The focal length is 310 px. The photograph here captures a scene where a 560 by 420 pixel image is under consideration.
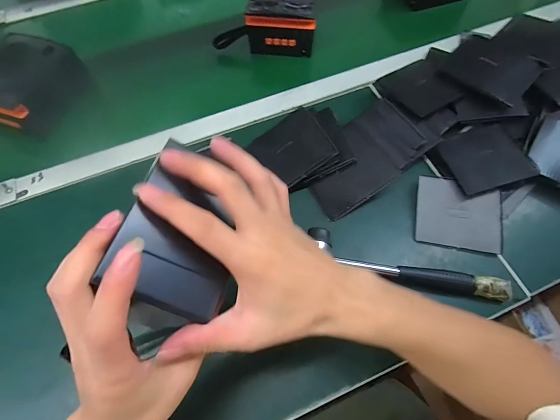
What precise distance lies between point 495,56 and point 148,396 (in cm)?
62.7

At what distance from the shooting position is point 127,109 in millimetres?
641

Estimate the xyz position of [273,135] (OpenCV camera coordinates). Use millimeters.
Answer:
(-9, -110, 459)

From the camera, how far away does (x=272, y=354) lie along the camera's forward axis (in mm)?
370

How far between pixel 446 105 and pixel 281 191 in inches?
14.28

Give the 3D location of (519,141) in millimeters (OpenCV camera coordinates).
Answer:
(353, -101, 458)

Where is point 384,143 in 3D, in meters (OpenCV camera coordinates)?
(0.149, -0.095, 0.443)

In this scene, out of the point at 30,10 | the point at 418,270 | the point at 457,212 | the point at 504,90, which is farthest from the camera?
the point at 30,10

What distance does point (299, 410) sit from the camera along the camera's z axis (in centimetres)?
33.7

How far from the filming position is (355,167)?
0.433 m

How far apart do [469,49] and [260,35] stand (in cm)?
34.7

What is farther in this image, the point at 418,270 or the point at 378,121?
the point at 378,121

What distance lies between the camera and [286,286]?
213 mm

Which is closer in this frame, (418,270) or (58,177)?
(418,270)

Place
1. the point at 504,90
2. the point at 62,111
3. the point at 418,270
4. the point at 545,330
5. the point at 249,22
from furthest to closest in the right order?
1. the point at 545,330
2. the point at 62,111
3. the point at 249,22
4. the point at 504,90
5. the point at 418,270

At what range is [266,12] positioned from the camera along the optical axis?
0.521 m

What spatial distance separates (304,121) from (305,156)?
0.168 ft

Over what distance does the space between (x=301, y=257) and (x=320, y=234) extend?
18.2cm

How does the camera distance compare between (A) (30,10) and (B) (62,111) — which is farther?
(A) (30,10)

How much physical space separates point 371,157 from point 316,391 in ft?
0.987

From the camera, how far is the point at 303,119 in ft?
1.434

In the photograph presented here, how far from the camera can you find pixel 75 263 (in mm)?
180

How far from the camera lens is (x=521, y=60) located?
1.582 feet
